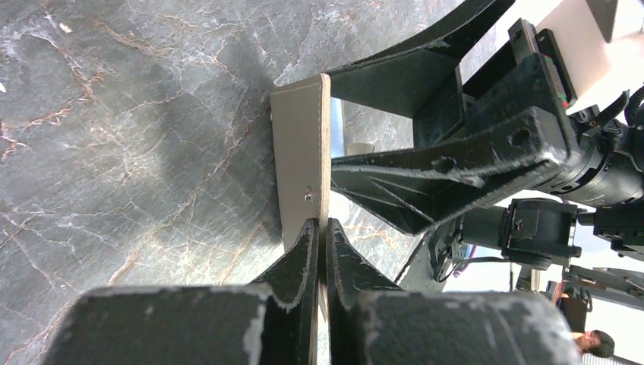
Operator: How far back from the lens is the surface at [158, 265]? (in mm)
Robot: Around 161 mm.
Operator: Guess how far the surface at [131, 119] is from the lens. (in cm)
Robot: Somewhere near 14.5 cm.
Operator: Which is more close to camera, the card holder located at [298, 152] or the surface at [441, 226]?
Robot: That's the card holder located at [298, 152].
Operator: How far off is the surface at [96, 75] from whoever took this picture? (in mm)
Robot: It's 133 mm away.
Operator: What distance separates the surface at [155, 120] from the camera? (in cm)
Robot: I'd say 15.3 cm.
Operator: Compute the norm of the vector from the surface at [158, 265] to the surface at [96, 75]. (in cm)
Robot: Just about 9.0 cm.
